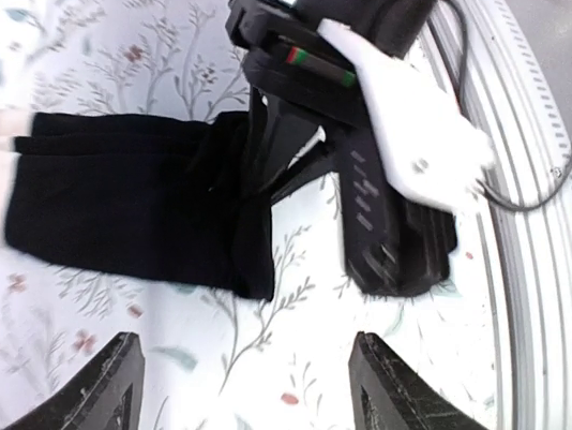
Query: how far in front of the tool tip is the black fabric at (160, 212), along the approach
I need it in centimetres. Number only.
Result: 10.5
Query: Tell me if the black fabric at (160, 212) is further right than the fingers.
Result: No.
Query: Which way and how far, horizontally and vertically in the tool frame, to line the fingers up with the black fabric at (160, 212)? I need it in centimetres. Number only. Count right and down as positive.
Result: (-4.9, 2.1)
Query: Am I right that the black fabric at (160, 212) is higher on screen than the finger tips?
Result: Yes.
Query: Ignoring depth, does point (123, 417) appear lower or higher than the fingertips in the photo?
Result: Lower.
